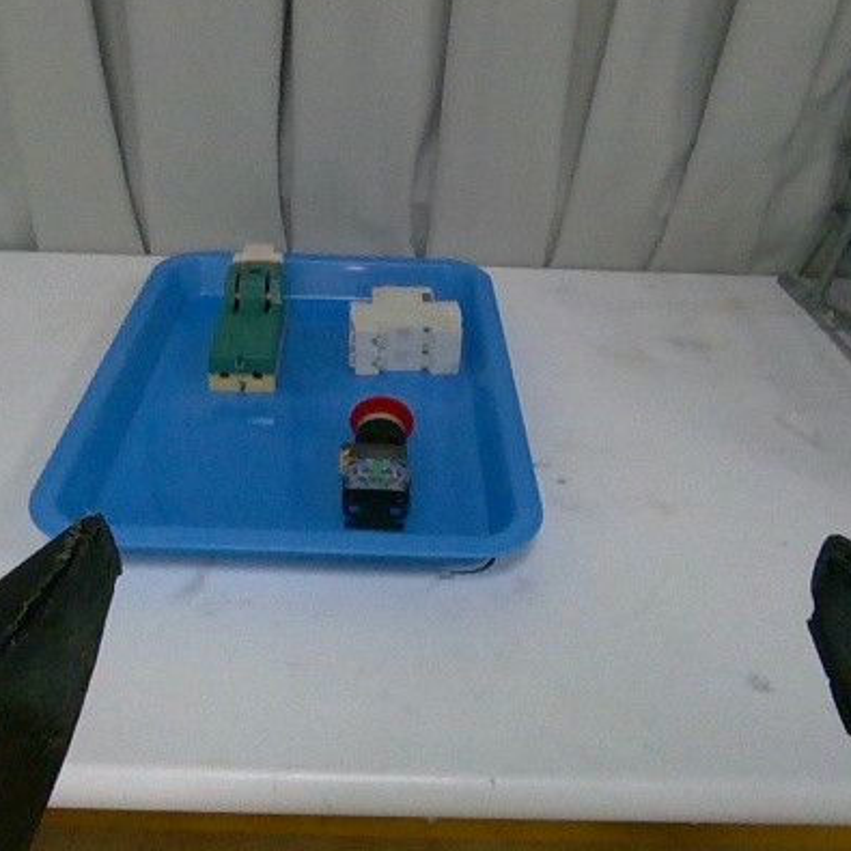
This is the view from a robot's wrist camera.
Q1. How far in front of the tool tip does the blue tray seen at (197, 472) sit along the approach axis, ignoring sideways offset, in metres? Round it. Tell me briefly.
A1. Still 0.33 m.

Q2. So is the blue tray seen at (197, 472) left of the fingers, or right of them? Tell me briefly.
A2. Looks like left.

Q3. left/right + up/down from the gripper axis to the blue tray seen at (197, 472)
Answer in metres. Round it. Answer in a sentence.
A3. Shift 0.11 m left and 0.25 m down.

